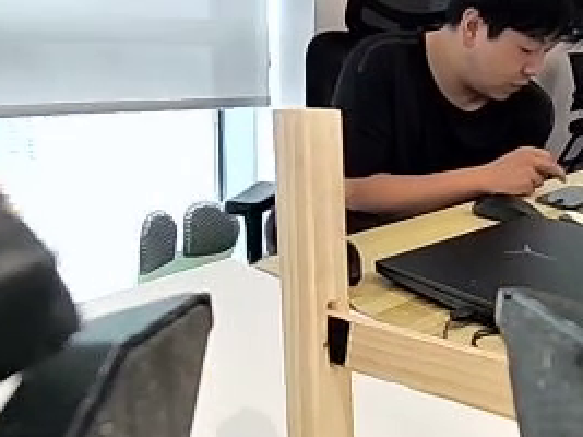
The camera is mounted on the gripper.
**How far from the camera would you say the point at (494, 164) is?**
It's roughly 103.1 centimeters from the lens.

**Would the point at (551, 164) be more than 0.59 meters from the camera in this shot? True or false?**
true

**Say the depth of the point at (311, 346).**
It's about 28.2 centimeters away.

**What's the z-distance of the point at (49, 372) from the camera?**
Maybe 7.4 centimeters.

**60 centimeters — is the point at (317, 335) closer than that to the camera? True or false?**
true

